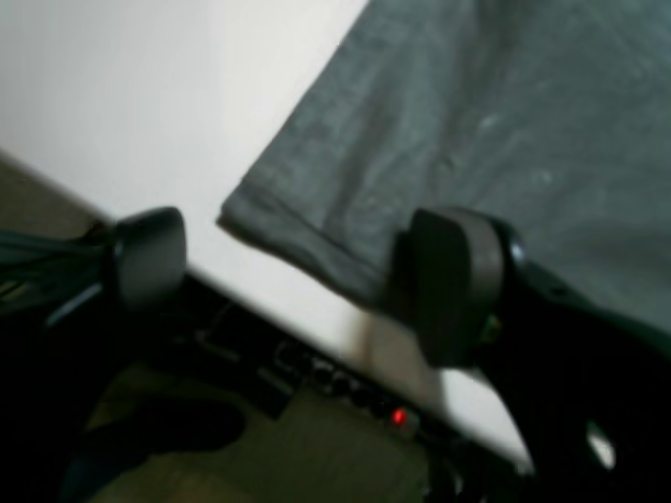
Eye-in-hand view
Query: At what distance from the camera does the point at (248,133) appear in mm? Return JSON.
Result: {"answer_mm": 131}
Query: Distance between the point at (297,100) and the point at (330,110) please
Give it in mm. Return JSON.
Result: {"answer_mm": 12}
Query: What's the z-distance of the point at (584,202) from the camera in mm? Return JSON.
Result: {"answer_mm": 121}
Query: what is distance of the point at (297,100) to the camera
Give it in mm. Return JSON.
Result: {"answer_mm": 131}
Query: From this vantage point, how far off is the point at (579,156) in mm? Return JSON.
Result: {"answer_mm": 123}
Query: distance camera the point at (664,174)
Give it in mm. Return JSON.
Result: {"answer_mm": 121}
